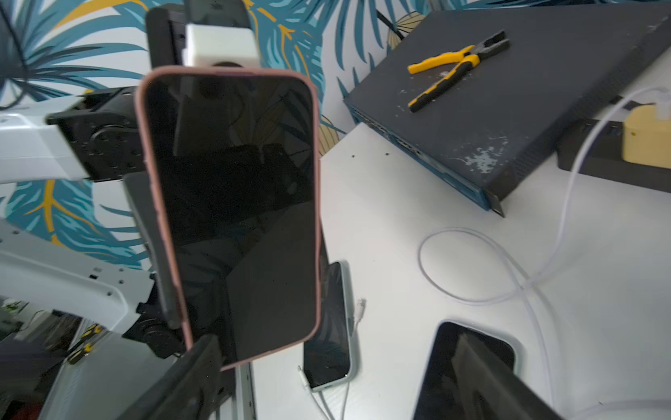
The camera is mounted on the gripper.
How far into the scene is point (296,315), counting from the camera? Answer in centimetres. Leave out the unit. 16.5
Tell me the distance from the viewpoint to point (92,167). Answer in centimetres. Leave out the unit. 21.1
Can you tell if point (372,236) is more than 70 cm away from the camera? No
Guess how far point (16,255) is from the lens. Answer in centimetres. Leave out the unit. 26.7
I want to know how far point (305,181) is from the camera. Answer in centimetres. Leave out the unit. 13.6
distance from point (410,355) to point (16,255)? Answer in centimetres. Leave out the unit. 40.7
